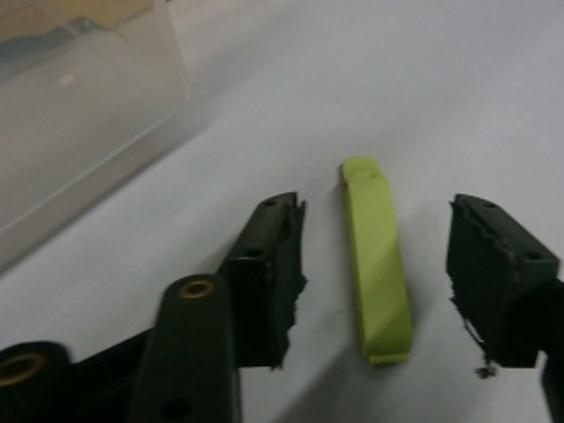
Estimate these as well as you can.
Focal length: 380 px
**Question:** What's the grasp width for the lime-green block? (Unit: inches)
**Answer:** 0.5 inches

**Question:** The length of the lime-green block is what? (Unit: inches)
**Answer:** 2.6 inches

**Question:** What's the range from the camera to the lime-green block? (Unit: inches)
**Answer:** 4.1 inches

